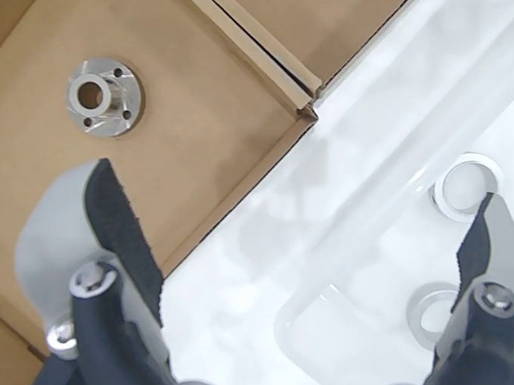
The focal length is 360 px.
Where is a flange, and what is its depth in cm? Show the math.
Location: (102, 96)
Edges: (105, 57), (105, 136)
Span in the image = 136 - 57 = 79 px
Actual span: about 5.5 cm
Depth = focal length * actual span / span in the image = 360 * 5.5 / 79 = 25.1 cm
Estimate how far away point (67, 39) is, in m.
0.258
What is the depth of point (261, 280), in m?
0.273
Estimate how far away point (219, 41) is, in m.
0.253
